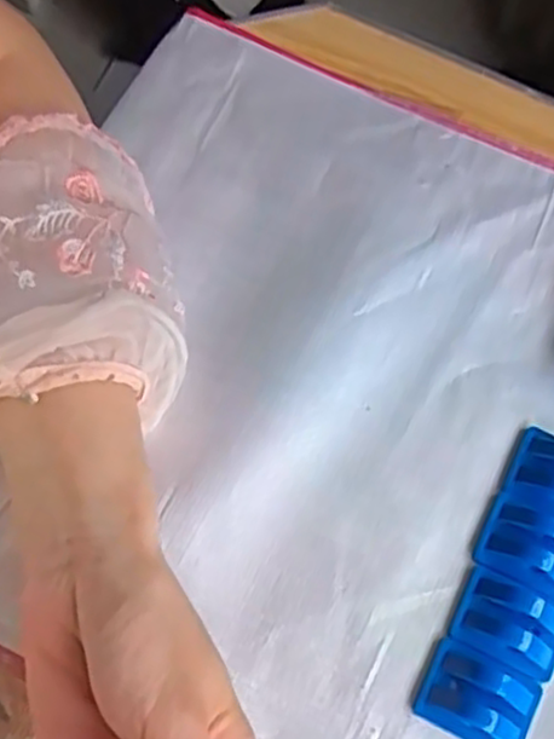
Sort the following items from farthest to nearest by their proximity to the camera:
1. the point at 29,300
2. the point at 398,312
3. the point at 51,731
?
the point at 398,312 → the point at 29,300 → the point at 51,731

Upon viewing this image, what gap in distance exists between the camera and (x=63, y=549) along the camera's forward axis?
0.954ft

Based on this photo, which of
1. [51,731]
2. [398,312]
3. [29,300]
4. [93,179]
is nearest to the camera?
[51,731]

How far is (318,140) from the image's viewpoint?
1.437 feet

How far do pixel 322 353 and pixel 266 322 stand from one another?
0.030m

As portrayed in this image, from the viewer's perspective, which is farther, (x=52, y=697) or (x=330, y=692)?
(x=330, y=692)

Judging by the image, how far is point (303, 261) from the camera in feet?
1.342

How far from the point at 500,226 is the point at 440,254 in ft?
0.112

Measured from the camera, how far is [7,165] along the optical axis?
1.086 feet

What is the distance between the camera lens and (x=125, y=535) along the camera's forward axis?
29.1cm

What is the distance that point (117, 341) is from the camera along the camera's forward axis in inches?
12.50

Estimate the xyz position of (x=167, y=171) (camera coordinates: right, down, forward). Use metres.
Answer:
(-0.055, -0.098, 0.425)

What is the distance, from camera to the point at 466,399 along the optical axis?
39.2 cm

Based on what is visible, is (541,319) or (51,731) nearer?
(51,731)

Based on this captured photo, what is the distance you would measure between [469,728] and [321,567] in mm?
85

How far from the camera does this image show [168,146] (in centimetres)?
43.0

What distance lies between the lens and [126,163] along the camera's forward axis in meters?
0.375

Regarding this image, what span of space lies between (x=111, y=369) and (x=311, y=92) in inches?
8.36

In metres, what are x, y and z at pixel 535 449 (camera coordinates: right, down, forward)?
(0.114, 0.036, 0.378)

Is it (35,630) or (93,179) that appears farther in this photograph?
(93,179)

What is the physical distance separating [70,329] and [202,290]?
0.107 metres

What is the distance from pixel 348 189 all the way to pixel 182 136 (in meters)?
0.089

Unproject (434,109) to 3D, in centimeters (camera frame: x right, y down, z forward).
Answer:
(8.2, -13.5, 46.1)
